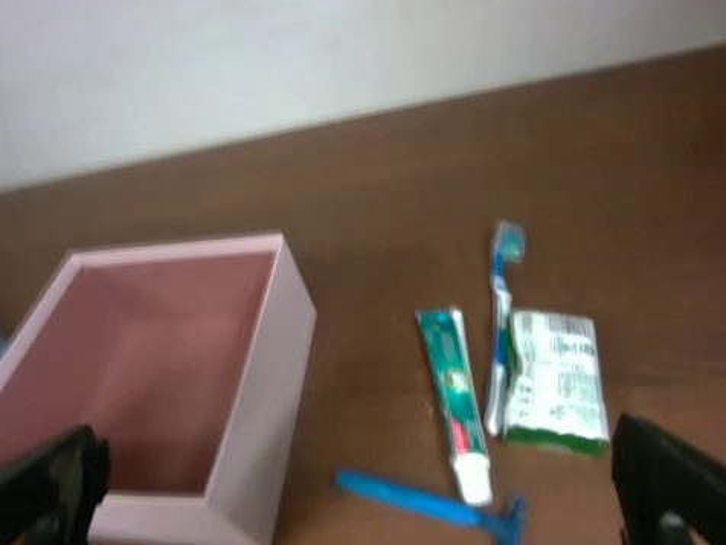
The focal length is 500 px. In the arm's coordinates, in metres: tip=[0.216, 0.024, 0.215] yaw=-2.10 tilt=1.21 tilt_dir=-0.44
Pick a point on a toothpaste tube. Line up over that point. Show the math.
Toothpaste tube: pixel (452, 396)
Spot straight below the gripper: below the image
Error right in the image ≈ 0.027 m
Error up in the image ≈ 0.125 m
Image right, in the arm's axes = (cos(yaw), sin(yaw)) = (cos(-2.10), sin(-2.10)) = (-0.505, -0.863)
Image up, in the arm's axes = (-sin(yaw), cos(yaw)) = (0.863, -0.505)
Move = error right × image right + error up × image up = 0.027 × (-0.505, -0.863) + 0.125 × (0.863, -0.505) = (0.094, -0.086) m
Goal = tip + move = (0.216, 0.024) + (0.094, -0.086) = (0.310, -0.062) m
Length of the move = √(0.094² + (-0.086)²) = 0.127 m
Lined up to begin with (within 0.02 m)? 0.127 ≥ 0.02, so no
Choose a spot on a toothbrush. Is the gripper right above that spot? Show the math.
Toothbrush: pixel (502, 316)
Spot straight below the gripper: below the image
Error right in the image ≈ 0.073 m
Error up in the image ≈ 0.191 m
Image right, in the arm's axes = (cos(yaw), sin(yaw)) = (cos(-2.10), sin(-2.10)) = (-0.505, -0.863)
Image up, in the arm's axes = (-sin(yaw), cos(yaw)) = (0.863, -0.505)
Move = error right × image right + error up × image up = 0.073 × (-0.505, -0.863) + 0.191 × (0.863, -0.505) = (0.128, -0.159) m
Goal = tip + move = (0.216, 0.024) + (0.128, -0.159) = (0.344, -0.135) m
Length of the move = √(0.128² + (-0.159)²) = 0.204 m
Lined up (within 0.02 m)? 0.204 ≥ 0.02, so no
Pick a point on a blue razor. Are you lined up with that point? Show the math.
Blue razor: pixel (426, 504)
Spot straight below the gripper: below the image
Error right in the image ≈ 0.001 m
Error up in the image ≈ 0.063 m
Image right, in the arm's axes = (cos(yaw), sin(yaw)) = (cos(-2.10), sin(-2.10)) = (-0.505, -0.863)
Image up, in the arm's axes = (-sin(yaw), cos(yaw)) = (0.863, -0.505)
Move = error right × image right + error up × image up = 0.001 × (-0.505, -0.863) + 0.063 × (0.863, -0.505) = (0.054, -0.033) m
Goal = tip + move = (0.216, 0.024) + (0.054, -0.033) = (0.270, -0.009) m
Length of the move = √(0.054² + (-0.033)²) = 0.063 m
Lined up (within 0.02 m)? 0.063 ≥ 0.02, so no
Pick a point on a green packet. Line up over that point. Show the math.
Green packet: pixel (555, 377)
Spot straight below the gripper: below the image
Error right in the image ≈ 0.090 m
Error up in the image ≈ 0.122 m
Image right, in the arm's axes = (cos(yaw), sin(yaw)) = (cos(-2.10), sin(-2.10)) = (-0.505, -0.863)
Image up, in the arm's axes = (-sin(yaw), cos(yaw)) = (0.863, -0.505)
Move = error right × image right + error up × image up = 0.090 × (-0.505, -0.863) + 0.122 × (0.863, -0.505) = (0.060, -0.139) m
Goal = tip + move = (0.216, 0.024) + (0.060, -0.139) = (0.276, -0.115) m
Length of the move = √(0.060² + (-0.139)²) = 0.151 m
Lined up to begin with (within 0.02 m)? 0.151 ≥ 0.02, so no
